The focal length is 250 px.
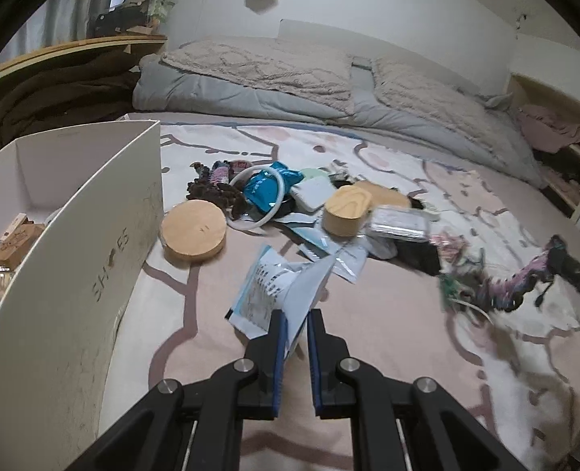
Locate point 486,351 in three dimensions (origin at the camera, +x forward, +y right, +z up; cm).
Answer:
(16.8, 19.6, -11.0)

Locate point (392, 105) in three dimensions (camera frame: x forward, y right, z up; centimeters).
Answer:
(77.1, 37.1, 48.7)

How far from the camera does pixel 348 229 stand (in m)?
0.25

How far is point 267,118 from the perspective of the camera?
71.7 cm

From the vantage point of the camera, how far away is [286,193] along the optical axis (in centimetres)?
28.1

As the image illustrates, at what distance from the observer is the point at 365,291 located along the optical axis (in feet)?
0.73

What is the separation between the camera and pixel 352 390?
6.5 centimetres

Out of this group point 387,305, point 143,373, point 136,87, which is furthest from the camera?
point 136,87

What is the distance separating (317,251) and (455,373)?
183 mm

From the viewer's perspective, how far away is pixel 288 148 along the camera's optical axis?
1.521ft

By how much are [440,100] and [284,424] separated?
3.684 feet

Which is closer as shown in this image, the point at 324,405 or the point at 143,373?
the point at 324,405

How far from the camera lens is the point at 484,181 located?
51.6 cm

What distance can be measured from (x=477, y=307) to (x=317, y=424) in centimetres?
21.3

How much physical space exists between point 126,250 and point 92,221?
6.0cm

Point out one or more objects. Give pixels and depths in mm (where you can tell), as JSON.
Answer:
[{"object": "wooden-lidded tub", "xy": [347, 212], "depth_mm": 256}, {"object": "cord", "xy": [511, 285]}, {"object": "white box", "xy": [74, 260]}, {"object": "wooden disc", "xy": [194, 232], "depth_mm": 231}, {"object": "blue packet", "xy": [264, 186], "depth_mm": 283}, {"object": "clear case", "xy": [400, 224]}]

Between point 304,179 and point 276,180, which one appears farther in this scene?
point 304,179

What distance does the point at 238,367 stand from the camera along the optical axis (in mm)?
71
